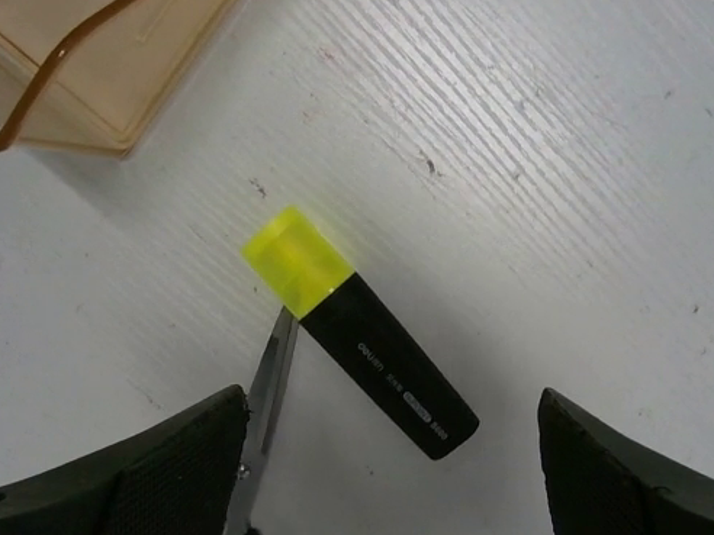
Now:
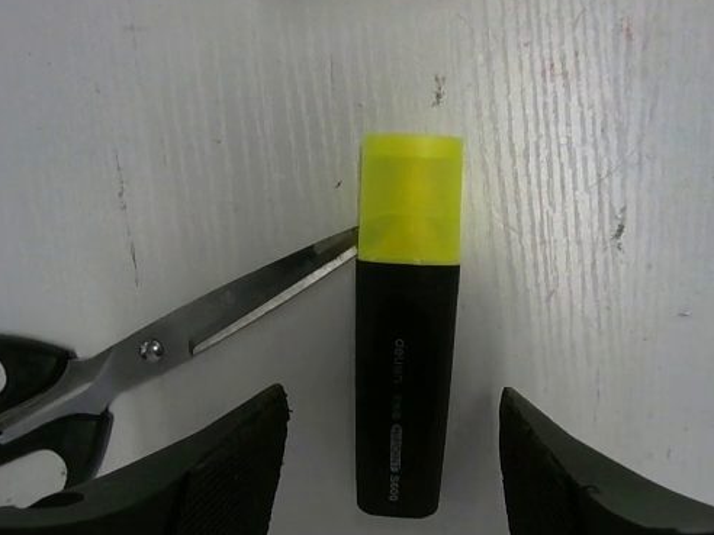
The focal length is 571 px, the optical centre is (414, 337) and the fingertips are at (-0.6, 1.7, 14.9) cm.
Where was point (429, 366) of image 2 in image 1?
[393, 344]
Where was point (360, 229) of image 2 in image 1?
[284, 302]
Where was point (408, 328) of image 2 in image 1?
[358, 333]
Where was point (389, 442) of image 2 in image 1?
[411, 406]
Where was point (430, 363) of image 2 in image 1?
[391, 342]
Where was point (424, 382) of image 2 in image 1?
[398, 355]
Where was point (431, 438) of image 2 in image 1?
[434, 383]
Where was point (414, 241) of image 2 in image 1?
[317, 281]
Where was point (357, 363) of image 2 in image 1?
[353, 377]
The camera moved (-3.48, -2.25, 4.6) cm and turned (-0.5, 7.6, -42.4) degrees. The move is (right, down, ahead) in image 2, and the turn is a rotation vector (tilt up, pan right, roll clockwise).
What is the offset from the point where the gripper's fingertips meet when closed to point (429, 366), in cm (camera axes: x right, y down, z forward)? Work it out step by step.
Same point in image 1: (393, 344)
Lens distortion: small
With the camera's turn undone = (393, 344) rotated by (0.5, -7.6, 42.4) degrees = (326, 296)
Parallax in x = 326 - 429 = -103 px
Pixels from centre = 326 - 414 = -88 px
Depth = (focal length * move right - pixels from centre * move ahead) / parallax = (571 * (-3.48) - (-88) * 4.6) / (-103) = (-1987.08 - (-404.8)) / (-103) = -1582.28 / (-103) = 15.4 cm
Right of the camera = (x - centre x) * depth / focal length = (429 - 414) * 15.4 / 571 = 0.4 cm
Down from the camera = (y - centre y) * depth / focal length = (366 - 337) * 15.4 / 571 = 0.8 cm
From the fingertips = (right, down, depth) - fingertips = (0.4, 0.8, 15.4) - (-0.6, 1.7, 14.9) = (1.0, -0.9, 0.5) cm
Between the fingers? maybe
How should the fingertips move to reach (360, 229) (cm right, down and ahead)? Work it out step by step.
Same point in image 1: (284, 302)
Lens distortion: small
With the camera's turn undone = (284, 302) rotated by (0.5, -7.6, 42.4) degrees = (271, 187)
Parallax in x = 271 - 360 = -89 px
Pixels from centre = 271 - 414 = -143 px
Depth = (focal length * move right - pixels from centre * move ahead) / parallax = (571 * (-3.48) - (-143) * 4.6) / (-89) = (-1987.08 - (-657.8)) / (-89) = -1329.28 / (-89) = 14.9 cm
Right of the camera = (x - centre x) * depth / focal length = (360 - 414) * 14.9 / 571 = -1.4 cm
Down from the camera = (y - centre y) * depth / focal length = (229 - 337) * 14.9 / 571 = -2.8 cm
From the fingertips = (right, down, depth) - fingertips = (-1.4, -2.8, 14.9) - (-0.6, 1.7, 14.9) = (-0.8, -4.5, 0.0) cm
Between the fingers? no
